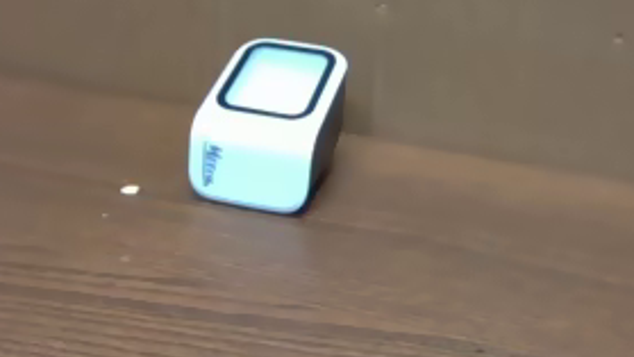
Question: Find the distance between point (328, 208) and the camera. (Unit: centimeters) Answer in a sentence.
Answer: Looking through the camera, point (328, 208) is about 53.8 cm away.

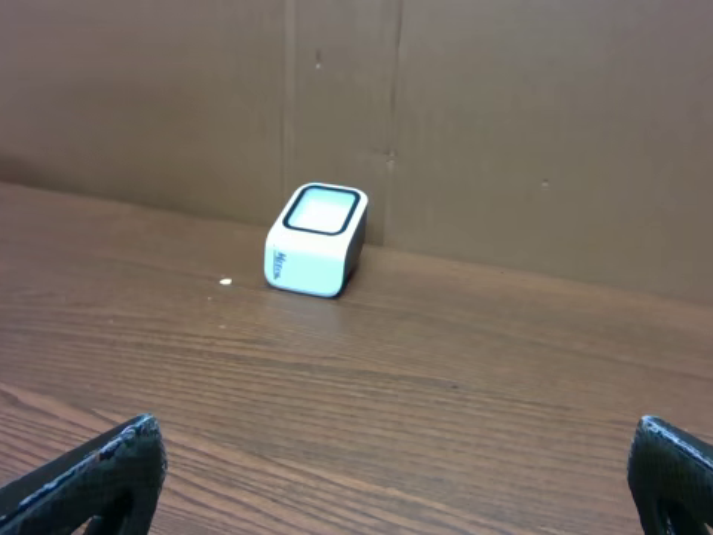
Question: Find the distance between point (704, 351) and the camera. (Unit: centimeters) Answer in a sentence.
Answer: Looking through the camera, point (704, 351) is about 46.1 cm away.

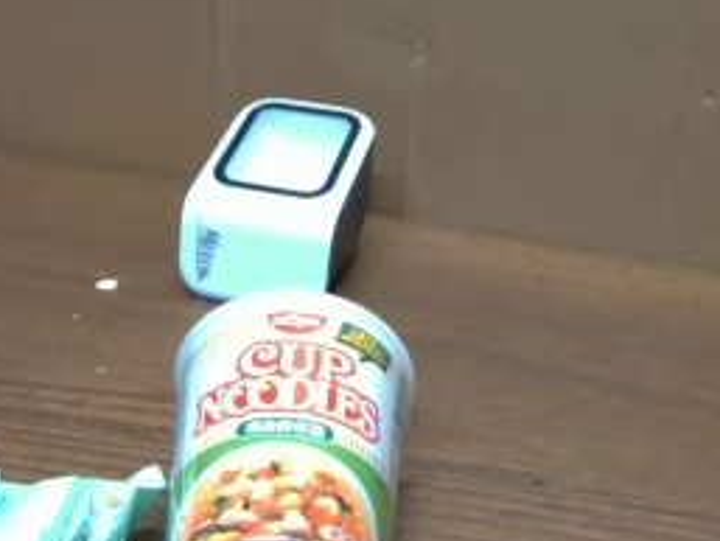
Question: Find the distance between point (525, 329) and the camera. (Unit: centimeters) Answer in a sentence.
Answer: Looking through the camera, point (525, 329) is about 52.8 cm away.

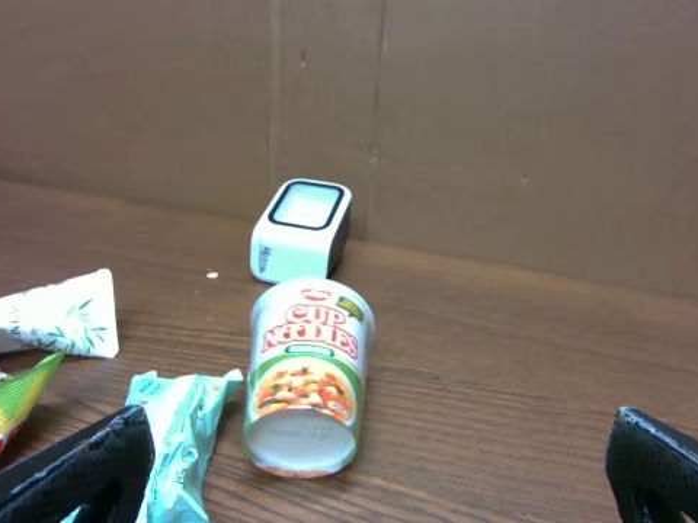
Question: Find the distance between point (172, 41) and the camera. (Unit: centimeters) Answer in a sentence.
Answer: Looking through the camera, point (172, 41) is about 64.2 cm away.

